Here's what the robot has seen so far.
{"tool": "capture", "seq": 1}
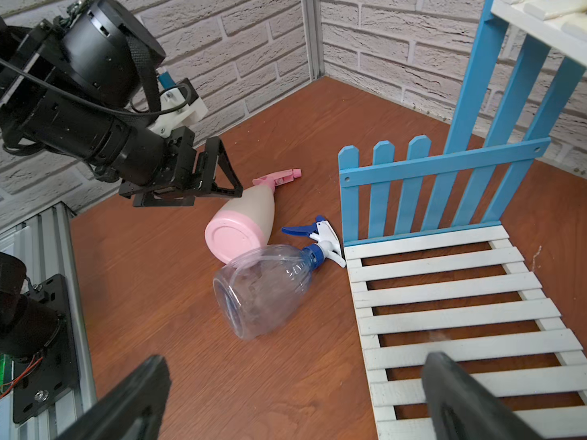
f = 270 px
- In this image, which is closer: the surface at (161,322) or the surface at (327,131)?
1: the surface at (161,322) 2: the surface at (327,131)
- 1
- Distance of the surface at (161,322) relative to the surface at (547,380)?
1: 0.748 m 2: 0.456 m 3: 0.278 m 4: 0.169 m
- 2
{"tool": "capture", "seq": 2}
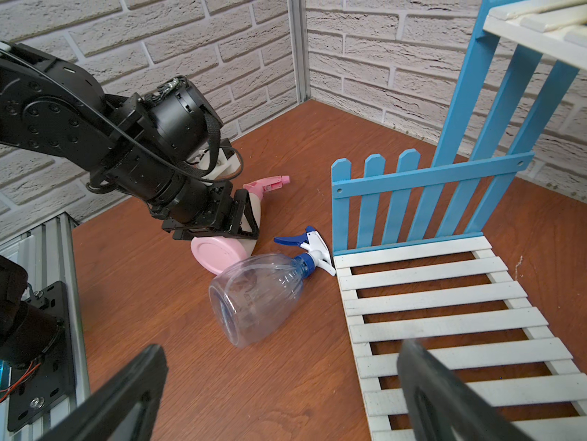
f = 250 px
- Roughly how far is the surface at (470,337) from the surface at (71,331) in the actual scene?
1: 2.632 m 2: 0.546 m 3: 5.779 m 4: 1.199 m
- 2
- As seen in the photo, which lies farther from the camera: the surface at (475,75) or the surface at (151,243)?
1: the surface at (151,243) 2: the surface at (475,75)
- 1
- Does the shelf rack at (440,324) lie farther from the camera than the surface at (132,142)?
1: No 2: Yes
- 2
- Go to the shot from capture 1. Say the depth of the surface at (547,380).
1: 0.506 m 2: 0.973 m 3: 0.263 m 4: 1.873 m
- 3
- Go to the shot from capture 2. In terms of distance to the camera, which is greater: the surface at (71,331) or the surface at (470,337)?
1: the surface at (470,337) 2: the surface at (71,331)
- 2
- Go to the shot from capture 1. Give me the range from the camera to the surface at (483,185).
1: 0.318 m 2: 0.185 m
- 1
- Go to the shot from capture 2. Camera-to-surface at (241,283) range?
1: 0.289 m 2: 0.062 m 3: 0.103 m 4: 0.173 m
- 1
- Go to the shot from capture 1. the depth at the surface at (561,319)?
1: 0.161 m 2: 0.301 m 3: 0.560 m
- 2
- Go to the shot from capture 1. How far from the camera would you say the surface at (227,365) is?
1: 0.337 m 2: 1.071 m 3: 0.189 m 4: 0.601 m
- 1
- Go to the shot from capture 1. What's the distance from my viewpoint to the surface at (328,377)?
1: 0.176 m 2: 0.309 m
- 2
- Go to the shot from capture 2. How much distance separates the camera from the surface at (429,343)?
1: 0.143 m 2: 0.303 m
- 2
